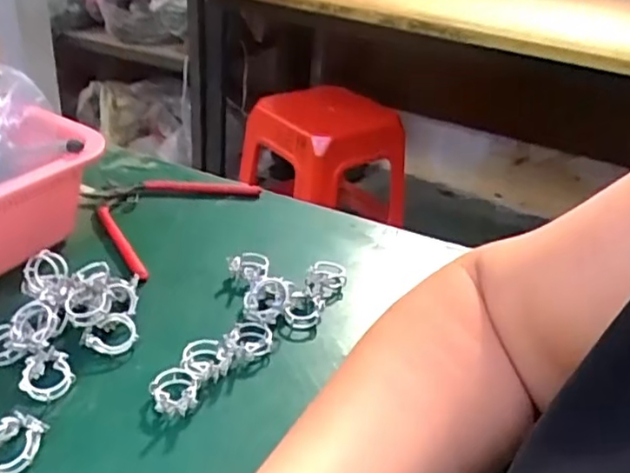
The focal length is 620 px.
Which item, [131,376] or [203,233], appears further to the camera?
[203,233]

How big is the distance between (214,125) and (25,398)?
119.1cm

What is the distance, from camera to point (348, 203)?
178.9 cm

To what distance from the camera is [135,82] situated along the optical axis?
191.3cm

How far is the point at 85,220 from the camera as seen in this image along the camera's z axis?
1.599 ft

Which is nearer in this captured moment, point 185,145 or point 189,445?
point 189,445

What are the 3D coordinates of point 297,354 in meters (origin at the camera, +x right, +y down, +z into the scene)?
(-0.011, 0.074, 0.388)

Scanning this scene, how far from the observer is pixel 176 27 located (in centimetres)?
150.0

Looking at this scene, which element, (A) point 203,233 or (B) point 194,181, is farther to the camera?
(B) point 194,181

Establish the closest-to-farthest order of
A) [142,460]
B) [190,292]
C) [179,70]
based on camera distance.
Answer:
[142,460]
[190,292]
[179,70]

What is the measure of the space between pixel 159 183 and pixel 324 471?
13.76 inches

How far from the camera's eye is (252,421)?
1.112 ft

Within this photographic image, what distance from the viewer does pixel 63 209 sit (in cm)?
42.8

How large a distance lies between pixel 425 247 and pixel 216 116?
39.54 inches

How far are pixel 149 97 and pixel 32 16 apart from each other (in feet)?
5.156

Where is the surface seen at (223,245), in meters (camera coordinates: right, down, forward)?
(-0.071, 0.007, 0.479)

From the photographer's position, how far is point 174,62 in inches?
61.51

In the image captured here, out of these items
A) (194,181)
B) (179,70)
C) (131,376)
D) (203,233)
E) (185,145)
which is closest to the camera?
(131,376)

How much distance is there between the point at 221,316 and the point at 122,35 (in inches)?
56.50

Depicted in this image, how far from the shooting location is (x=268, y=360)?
0.379m

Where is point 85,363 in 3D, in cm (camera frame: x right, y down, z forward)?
(-13.6, 7.5, 36.5)

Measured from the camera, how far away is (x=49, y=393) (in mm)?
338

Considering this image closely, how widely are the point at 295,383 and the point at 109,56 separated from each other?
162.8cm
